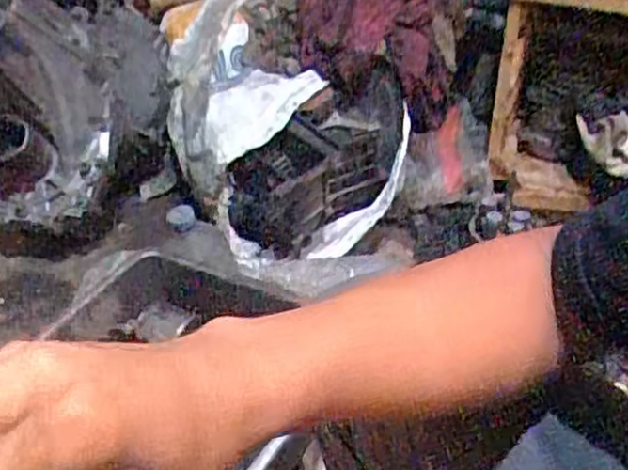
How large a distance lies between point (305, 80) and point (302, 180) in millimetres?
175

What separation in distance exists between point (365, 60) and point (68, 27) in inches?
19.34

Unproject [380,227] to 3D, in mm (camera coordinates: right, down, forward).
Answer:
(121, -14, 1315)

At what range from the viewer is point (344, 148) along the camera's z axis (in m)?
1.21

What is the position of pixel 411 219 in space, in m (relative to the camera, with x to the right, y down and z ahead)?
(0.183, -0.028, 1.347)

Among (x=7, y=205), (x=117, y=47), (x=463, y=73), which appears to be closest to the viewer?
(x=7, y=205)

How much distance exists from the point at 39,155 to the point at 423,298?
2.975ft

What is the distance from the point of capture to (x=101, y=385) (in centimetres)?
21.3

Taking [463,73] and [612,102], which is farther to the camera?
[463,73]

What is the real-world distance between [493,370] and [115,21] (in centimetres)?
109.8

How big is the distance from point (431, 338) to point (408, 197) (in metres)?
1.00

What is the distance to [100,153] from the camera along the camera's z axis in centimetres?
122.8

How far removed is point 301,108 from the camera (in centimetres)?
119.7

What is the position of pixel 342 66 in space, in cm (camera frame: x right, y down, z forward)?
(5.0, -29.3, 126.8)

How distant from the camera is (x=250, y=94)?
1.19 meters

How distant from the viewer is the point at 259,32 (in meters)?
1.31

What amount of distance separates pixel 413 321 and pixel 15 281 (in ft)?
3.36

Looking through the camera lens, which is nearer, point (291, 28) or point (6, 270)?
point (6, 270)

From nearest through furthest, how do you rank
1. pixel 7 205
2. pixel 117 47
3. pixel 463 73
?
pixel 7 205 < pixel 117 47 < pixel 463 73

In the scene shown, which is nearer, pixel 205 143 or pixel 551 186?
pixel 205 143

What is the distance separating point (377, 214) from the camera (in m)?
1.26

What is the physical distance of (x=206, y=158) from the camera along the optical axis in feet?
3.89

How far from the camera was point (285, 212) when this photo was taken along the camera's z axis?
47.42 inches
